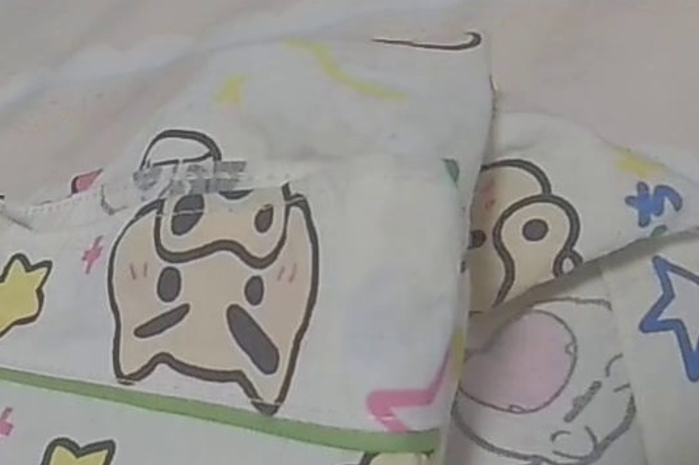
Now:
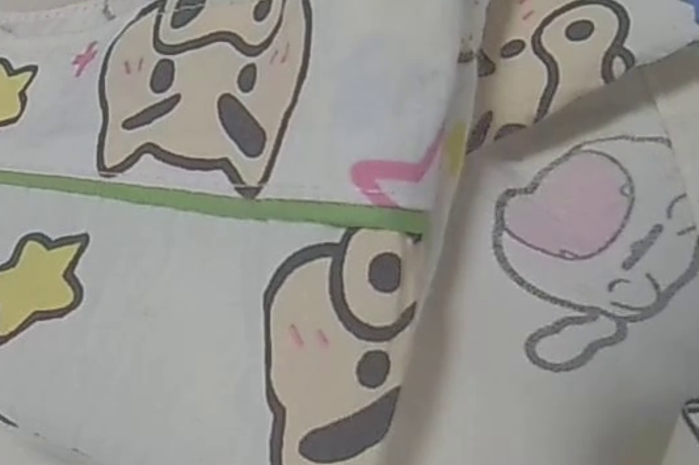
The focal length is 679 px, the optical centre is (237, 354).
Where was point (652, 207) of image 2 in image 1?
[592, 365]
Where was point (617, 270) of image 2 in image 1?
[559, 423]
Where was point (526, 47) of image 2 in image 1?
[487, 240]
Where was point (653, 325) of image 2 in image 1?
out of view
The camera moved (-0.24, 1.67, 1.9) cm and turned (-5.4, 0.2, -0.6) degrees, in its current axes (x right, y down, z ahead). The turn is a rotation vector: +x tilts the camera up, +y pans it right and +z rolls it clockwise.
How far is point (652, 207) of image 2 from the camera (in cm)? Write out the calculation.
Match in image 1: (592, 365)
Lens distortion: too large to triangulate
Depth by eye ≈ 10.3 cm
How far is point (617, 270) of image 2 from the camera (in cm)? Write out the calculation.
Match in image 1: (559, 423)
Lens distortion: too large to triangulate
Depth by eye ≈ 10.2 cm
